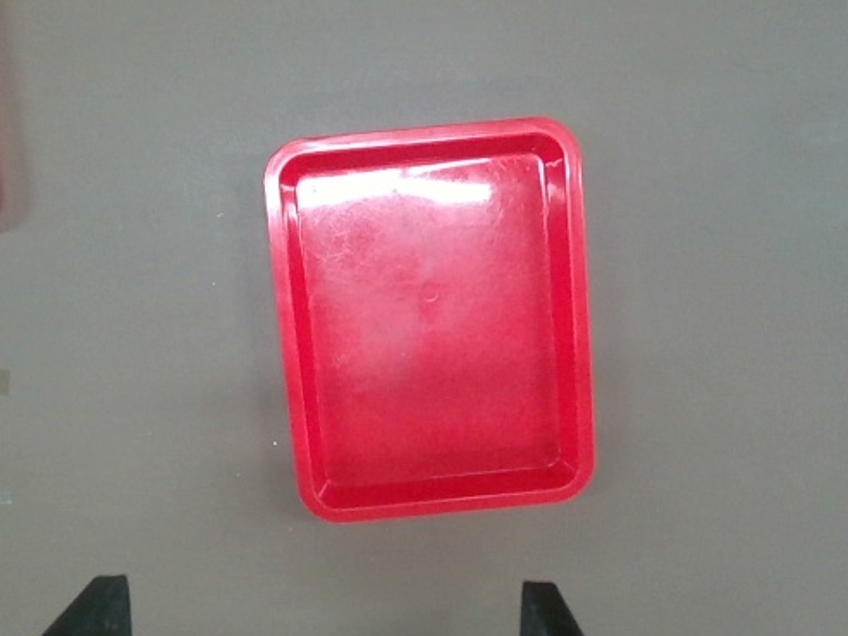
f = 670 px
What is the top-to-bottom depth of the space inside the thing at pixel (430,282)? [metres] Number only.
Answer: 0.03
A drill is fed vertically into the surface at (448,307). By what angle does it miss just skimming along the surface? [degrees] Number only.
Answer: 90
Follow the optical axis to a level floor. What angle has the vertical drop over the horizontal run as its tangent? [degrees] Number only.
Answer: 83
